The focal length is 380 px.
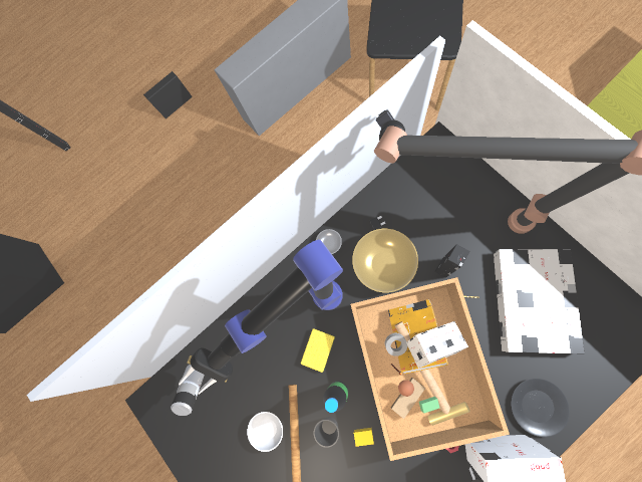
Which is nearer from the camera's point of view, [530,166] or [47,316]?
[530,166]

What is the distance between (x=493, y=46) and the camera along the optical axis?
0.878 m

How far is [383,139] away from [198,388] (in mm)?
789

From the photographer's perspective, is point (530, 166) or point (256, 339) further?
point (530, 166)

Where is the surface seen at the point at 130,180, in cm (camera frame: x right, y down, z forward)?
(-116.9, -37.3, 236.6)

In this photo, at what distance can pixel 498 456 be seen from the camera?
88.8 centimetres

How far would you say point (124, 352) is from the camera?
1099 mm

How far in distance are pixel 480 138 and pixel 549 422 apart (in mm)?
803

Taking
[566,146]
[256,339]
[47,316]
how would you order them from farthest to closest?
[47,316] → [256,339] → [566,146]

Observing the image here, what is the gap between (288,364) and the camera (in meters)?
1.164

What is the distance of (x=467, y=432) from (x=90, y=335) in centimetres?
204.3

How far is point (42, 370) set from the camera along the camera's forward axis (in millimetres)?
2154

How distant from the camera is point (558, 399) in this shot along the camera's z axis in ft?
3.435

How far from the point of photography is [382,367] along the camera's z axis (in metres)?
1.127

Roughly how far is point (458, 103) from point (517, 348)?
71.4 cm

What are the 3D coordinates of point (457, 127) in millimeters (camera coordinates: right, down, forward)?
(435, -362, 1222)

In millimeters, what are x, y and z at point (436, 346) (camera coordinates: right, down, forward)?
(294, 269, 976)

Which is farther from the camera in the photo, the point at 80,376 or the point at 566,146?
the point at 80,376

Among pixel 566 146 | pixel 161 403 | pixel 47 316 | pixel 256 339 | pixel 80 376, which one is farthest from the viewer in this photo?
pixel 47 316

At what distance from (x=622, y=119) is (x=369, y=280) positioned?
1744mm

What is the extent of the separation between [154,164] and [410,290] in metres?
1.928

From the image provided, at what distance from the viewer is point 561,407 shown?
3.416 feet

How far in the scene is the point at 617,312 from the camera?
3.573 ft
